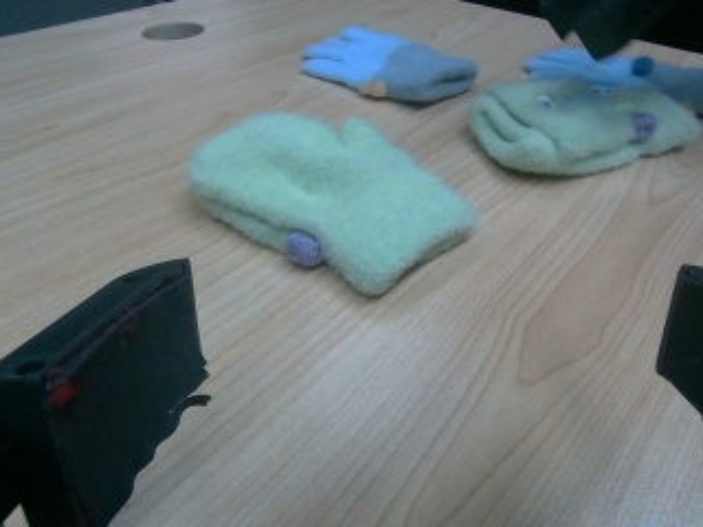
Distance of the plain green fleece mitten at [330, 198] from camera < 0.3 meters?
yes
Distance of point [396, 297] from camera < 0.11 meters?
no
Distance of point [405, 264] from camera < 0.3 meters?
yes
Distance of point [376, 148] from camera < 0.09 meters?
no
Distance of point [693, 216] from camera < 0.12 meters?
no
